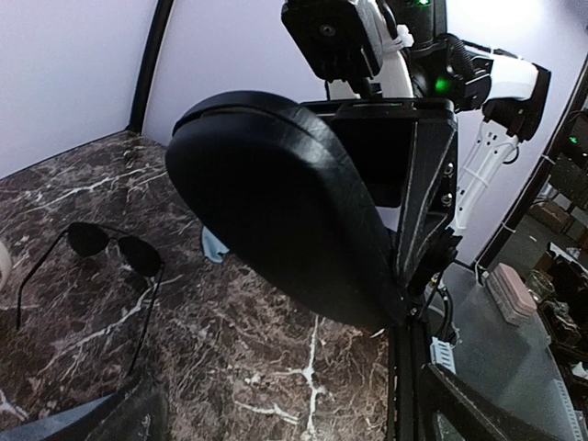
viewer distance to the point at [415, 260] ... 5 inches
the point at [63, 356] depth from viewpoint ... 10 inches
more remote of the point at [190, 83] and the point at [261, 354] ... The point at [190, 83]
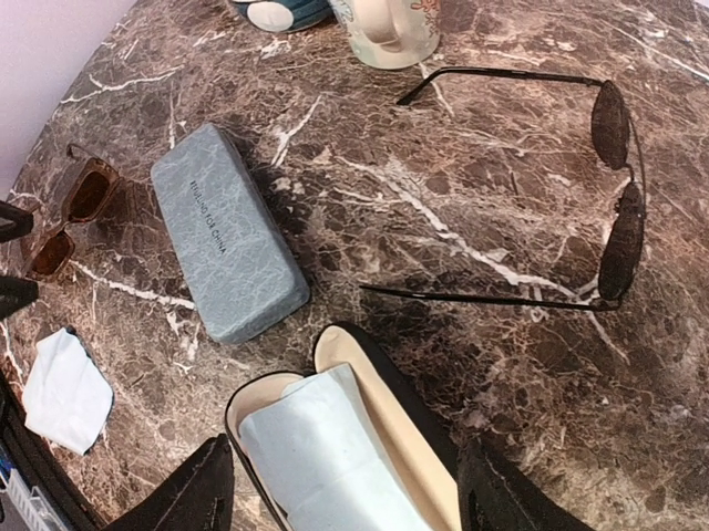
viewer distance to the point at [32, 113] ... 18 inches
the point at [54, 491] depth from viewpoint ... 10 inches
more remote of the point at [665, 346] and the point at [116, 231] ... The point at [116, 231]
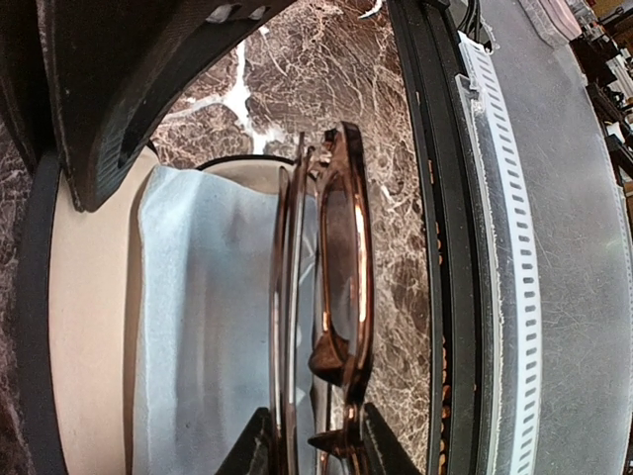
viewer distance to the point at [160, 257] ... 4 inches
the point at [251, 62] depth from viewpoint ... 7 inches
more remote of the point at [290, 389] and the point at [154, 330] ... The point at [154, 330]
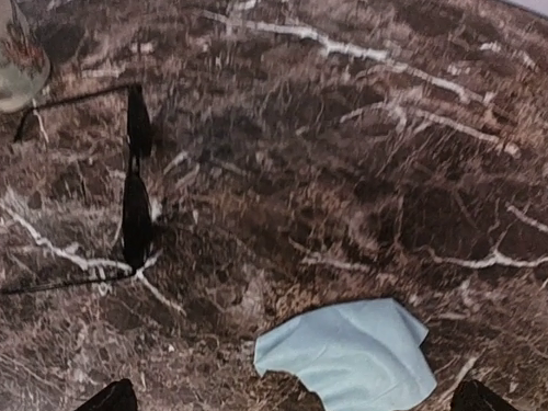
viewer distance to the point at [494, 214] ... 11 inches
the point at [402, 77] depth from viewpoint ... 12 inches
